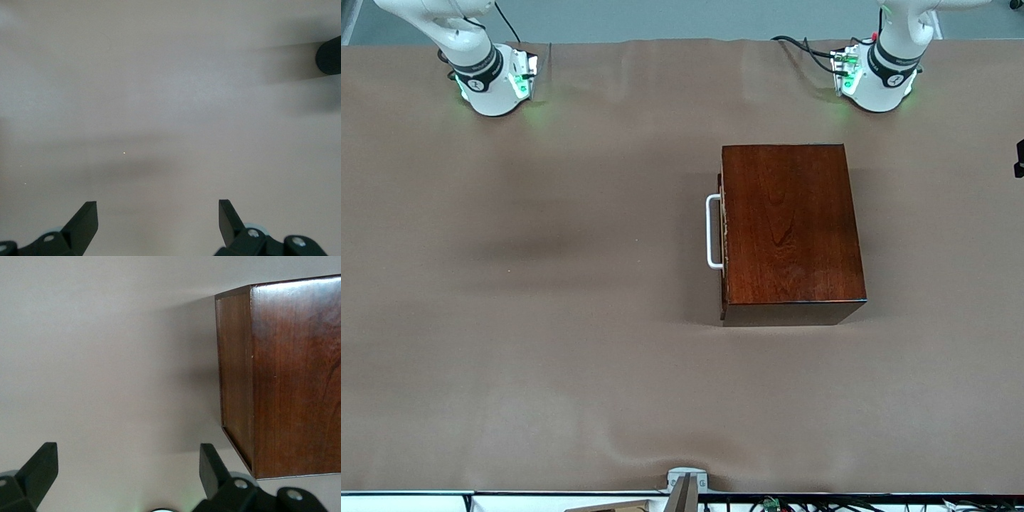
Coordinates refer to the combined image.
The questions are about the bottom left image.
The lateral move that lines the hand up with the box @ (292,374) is twenty-six centimetres right.
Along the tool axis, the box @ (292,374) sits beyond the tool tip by twenty-four centimetres.
